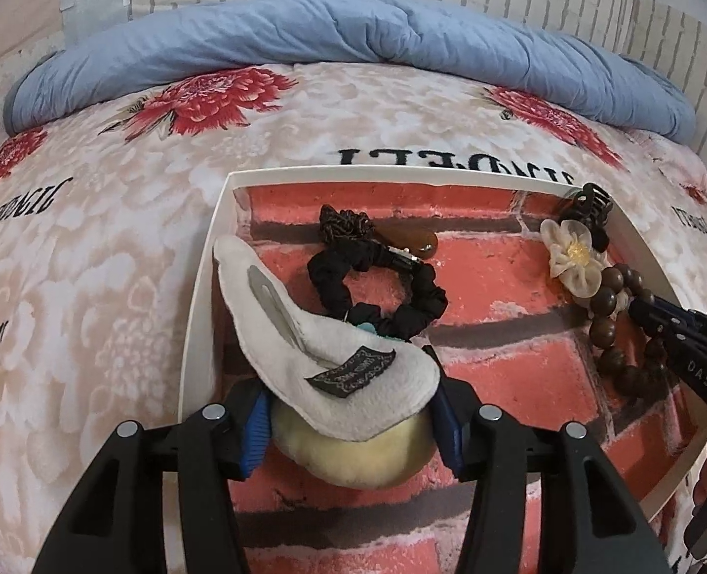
the white plush hair clip at (x=331, y=354) camera depth ... 10.3 centimetres
camera range to the white-walled tray at (x=225, y=220) ... 15.7 centimetres
the black scrunchie at (x=379, y=285) distance from lens ... 16.4 centimetres
the amber pendant at (x=413, y=240) distance to camera ... 17.7 centimetres
